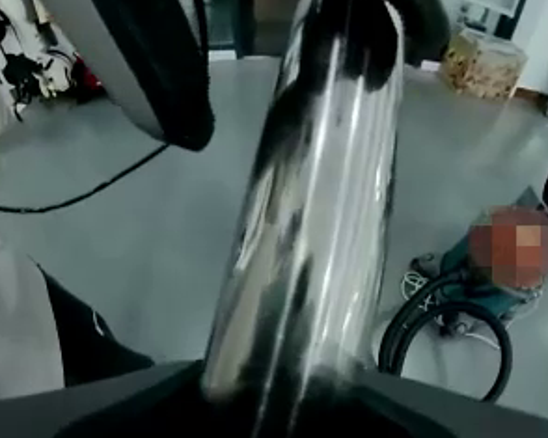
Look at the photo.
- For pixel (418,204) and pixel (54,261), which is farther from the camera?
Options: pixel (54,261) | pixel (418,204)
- pixel (418,204)
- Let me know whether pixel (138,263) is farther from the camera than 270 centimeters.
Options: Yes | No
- No
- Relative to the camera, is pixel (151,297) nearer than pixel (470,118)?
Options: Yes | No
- Yes
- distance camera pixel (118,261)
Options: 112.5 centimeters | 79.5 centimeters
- 112.5 centimeters
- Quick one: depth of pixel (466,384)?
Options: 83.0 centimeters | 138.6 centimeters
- 83.0 centimeters
